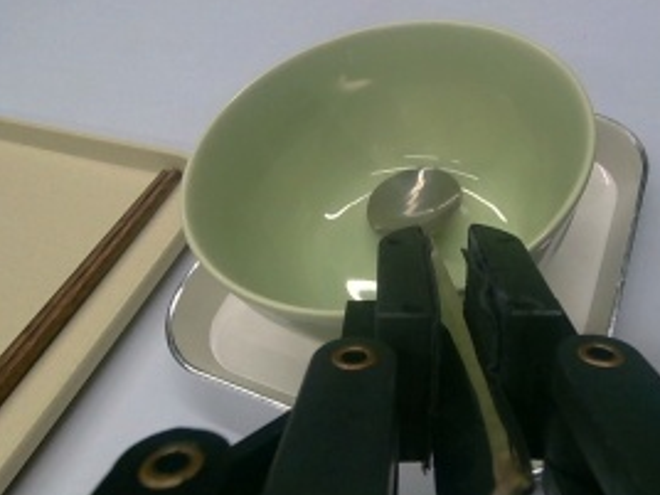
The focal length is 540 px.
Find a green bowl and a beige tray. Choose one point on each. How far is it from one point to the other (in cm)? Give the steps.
Green bowl: pixel (446, 94), depth ≈ 20.3 cm
Beige tray: pixel (8, 193), depth ≈ 28.2 cm
Gap in the image plane ≈ 22.8 cm
Depth gap = 28.2 - 20.3 = 7.9 cm
Total distance = √(gap in the image plane² + depth gap²) = √(22.8² + 7.9²) = 24.1 cm
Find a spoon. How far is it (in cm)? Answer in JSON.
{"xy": [417, 208], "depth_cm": 19.3}
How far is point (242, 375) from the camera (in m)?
0.194
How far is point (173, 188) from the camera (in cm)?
26.0
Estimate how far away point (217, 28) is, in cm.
35.5
